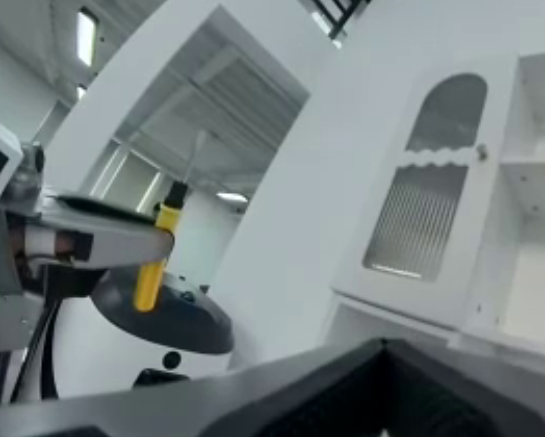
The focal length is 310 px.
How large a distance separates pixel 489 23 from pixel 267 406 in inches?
59.91

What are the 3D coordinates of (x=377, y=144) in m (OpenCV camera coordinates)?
(0.399, -0.291, 1.153)

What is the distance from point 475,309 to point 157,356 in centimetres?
79.6

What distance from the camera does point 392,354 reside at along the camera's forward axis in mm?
95

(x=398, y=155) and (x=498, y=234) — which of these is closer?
(x=498, y=234)

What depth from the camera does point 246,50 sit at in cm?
187.6

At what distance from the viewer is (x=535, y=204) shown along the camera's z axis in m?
0.502

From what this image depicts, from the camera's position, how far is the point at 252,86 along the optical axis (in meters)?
2.494

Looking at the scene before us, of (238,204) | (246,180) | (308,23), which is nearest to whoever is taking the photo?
(308,23)

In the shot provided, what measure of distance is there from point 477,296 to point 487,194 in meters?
0.178

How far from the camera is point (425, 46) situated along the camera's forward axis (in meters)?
1.228

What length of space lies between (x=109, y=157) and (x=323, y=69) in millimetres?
5705

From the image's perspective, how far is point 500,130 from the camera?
46.7cm

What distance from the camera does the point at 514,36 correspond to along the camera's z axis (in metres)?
0.808

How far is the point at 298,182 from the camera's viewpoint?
150.4 centimetres

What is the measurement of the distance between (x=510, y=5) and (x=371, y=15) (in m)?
1.272

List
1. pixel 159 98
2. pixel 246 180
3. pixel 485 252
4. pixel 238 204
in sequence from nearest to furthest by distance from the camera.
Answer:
pixel 485 252 < pixel 159 98 < pixel 246 180 < pixel 238 204

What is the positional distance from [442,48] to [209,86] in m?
2.271

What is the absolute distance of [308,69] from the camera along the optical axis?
192.4cm

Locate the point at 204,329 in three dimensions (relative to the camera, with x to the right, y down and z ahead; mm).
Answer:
(-207, 323, 952)

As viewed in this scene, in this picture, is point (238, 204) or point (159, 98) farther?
point (238, 204)

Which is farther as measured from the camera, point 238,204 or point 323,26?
point 238,204

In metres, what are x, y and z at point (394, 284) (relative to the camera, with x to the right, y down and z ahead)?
(0.210, 0.122, 0.527)
